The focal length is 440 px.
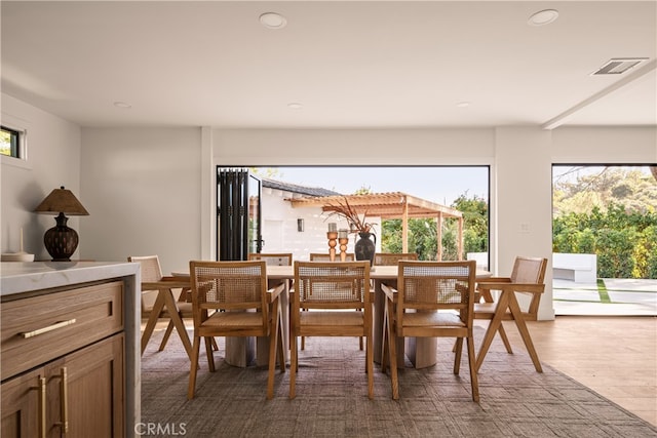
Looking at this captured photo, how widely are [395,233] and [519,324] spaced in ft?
24.8

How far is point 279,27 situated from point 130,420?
2.35 metres

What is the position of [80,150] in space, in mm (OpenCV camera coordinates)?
(-3121, -866, 5496)

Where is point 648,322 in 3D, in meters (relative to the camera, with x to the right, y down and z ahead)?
(3.80, 1.23, 5.19)

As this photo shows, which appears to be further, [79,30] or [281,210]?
[281,210]

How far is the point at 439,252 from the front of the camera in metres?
8.90

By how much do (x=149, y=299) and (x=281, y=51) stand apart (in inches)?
88.7

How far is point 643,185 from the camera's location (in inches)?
244

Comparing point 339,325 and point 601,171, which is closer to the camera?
point 339,325

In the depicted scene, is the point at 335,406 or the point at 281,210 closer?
the point at 335,406

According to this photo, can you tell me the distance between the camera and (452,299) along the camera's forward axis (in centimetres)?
263

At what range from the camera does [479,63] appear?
339cm

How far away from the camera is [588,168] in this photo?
610cm

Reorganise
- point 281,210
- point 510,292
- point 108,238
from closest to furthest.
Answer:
1. point 510,292
2. point 108,238
3. point 281,210

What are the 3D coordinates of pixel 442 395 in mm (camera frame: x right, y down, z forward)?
(707, 1090, 2695)

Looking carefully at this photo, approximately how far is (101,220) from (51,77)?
86.7 inches

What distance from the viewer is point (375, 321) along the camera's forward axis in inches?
135

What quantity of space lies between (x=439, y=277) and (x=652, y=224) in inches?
212

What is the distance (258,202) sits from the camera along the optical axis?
5.95 m

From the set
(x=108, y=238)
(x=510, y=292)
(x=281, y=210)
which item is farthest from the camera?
(x=281, y=210)

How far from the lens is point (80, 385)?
46.3 inches

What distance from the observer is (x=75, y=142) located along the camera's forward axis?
5398 mm

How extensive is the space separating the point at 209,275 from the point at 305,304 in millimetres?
601
